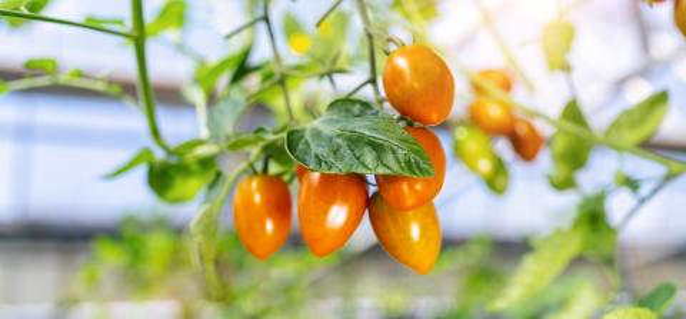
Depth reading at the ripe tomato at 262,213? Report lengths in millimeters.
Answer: 525
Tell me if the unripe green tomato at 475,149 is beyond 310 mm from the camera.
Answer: Yes.
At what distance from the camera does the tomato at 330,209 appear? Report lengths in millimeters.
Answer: 471
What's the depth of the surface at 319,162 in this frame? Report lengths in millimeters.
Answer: 445
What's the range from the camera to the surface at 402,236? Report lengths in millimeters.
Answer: 481
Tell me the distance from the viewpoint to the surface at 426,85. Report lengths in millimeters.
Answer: 471
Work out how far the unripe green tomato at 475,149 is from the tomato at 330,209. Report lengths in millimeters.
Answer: 263
